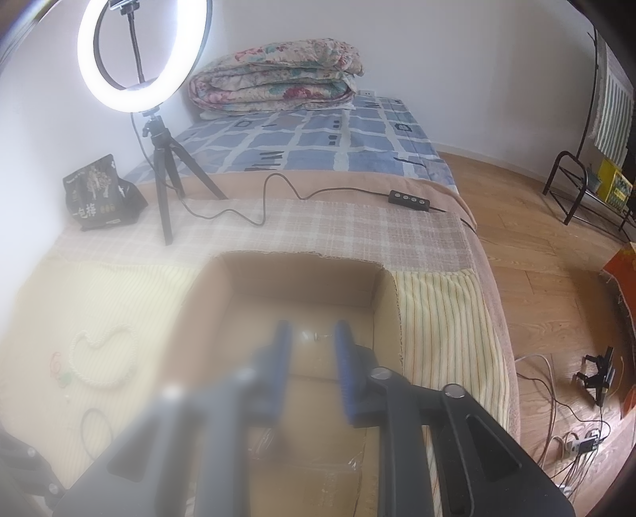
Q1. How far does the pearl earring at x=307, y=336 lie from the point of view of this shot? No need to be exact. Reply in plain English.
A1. The camera's distance to the pearl earring at x=307, y=336 comes out to 223 mm.

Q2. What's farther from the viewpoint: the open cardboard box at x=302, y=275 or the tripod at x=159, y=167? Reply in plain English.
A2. Depth comparison of the open cardboard box at x=302, y=275 and the tripod at x=159, y=167: the farther is the tripod.

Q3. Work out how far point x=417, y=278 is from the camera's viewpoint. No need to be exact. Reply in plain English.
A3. The picture puts point x=417, y=278 at a depth of 261 mm.

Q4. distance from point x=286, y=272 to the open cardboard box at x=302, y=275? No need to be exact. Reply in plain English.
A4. Going straight from point x=286, y=272 to the open cardboard box at x=302, y=275 covers 16 mm.

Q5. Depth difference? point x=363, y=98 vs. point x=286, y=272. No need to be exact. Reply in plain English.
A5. Point x=363, y=98 sits deeper in the scene than point x=286, y=272, by 825 mm.

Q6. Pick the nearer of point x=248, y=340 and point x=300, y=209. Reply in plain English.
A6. Between point x=248, y=340 and point x=300, y=209, the one that comes first in depth is point x=248, y=340.

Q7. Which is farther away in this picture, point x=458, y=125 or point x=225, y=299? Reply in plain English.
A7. Comparing point x=458, y=125 with point x=225, y=299, the object at greater depth is point x=458, y=125.

